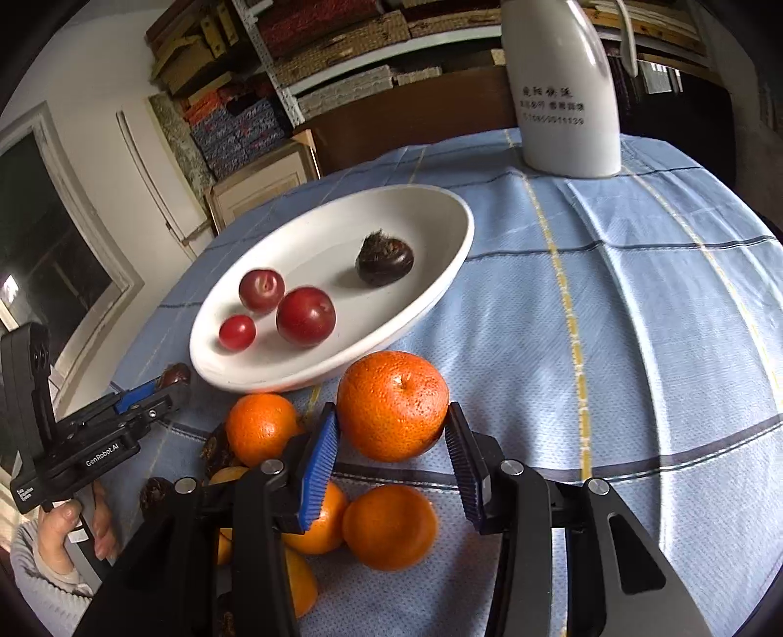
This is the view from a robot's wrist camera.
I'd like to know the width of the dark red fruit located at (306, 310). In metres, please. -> ~0.04 m
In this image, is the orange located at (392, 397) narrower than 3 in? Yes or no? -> yes
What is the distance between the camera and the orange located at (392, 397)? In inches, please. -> ~4 in
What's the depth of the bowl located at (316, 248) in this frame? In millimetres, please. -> ~310 mm
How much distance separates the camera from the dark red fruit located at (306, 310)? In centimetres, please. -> ~18 cm
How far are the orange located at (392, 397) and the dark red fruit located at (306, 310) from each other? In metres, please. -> ~0.10 m
